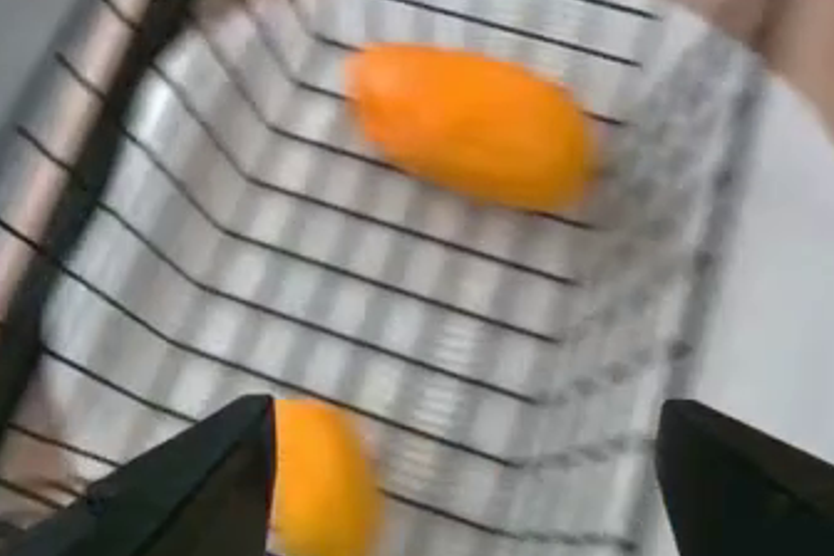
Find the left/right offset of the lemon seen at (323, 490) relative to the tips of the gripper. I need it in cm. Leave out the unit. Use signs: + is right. -4.3
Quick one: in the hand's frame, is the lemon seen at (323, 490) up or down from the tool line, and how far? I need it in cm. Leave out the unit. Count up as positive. -11.3
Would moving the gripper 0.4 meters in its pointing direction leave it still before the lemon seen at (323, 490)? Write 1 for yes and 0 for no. 0
